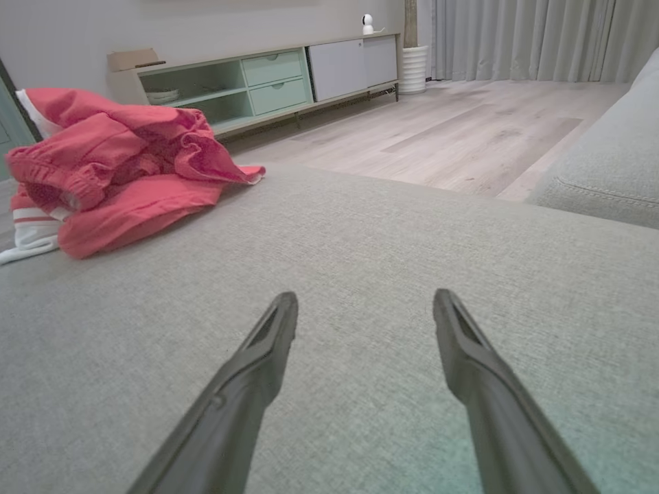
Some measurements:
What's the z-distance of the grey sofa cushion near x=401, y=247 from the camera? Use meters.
0.225 meters.
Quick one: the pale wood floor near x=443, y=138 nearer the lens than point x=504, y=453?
No.
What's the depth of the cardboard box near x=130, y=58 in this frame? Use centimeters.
177.3 centimeters.
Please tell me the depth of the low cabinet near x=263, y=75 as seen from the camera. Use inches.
79.8 inches.
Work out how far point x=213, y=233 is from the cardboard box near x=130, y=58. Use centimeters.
193.7 centimeters.
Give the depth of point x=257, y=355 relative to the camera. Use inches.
3.2 inches.
